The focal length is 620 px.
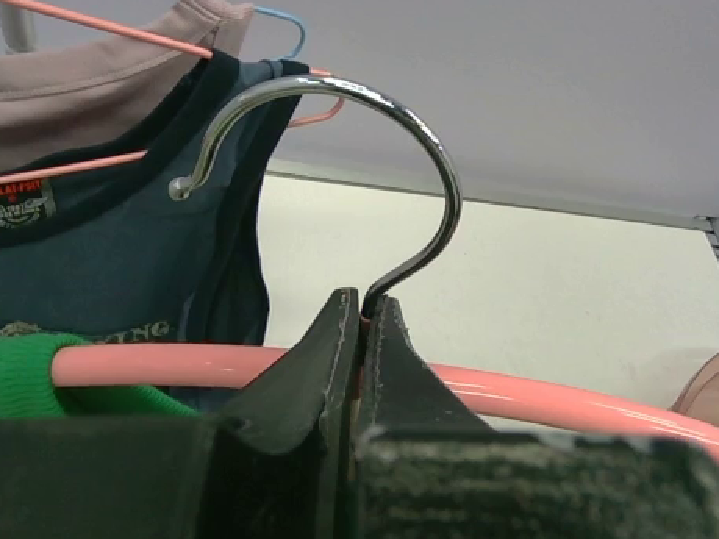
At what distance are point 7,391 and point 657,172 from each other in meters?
0.912

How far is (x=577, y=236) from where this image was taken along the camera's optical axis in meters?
0.880

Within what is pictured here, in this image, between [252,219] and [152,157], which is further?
[252,219]

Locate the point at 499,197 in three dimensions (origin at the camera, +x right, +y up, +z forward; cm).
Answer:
(20.4, 10.5, 88.2)

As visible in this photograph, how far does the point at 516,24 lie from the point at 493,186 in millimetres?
278

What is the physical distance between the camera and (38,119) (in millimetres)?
355

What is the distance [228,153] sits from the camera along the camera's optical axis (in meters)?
0.356

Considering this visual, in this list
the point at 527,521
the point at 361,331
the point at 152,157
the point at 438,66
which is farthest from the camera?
the point at 438,66

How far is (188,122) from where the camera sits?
0.324 m

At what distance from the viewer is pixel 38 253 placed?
1.201ft

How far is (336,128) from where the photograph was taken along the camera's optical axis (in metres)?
0.783

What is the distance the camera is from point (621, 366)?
77.4cm

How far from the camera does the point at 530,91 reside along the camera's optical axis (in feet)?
2.424

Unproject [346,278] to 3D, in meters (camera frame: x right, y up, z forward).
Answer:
(-0.015, -0.010, 0.737)

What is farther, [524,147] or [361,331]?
[524,147]

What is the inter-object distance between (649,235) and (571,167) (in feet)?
0.586

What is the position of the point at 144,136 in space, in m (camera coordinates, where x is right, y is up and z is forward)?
(-0.117, 0.073, 0.335)

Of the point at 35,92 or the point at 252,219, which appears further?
the point at 252,219

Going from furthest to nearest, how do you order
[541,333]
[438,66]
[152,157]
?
1. [541,333]
2. [438,66]
3. [152,157]

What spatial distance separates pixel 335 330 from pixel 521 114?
72.3cm

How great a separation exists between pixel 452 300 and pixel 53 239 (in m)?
0.496

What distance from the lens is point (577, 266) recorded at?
0.846 meters

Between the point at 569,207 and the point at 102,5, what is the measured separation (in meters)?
0.672
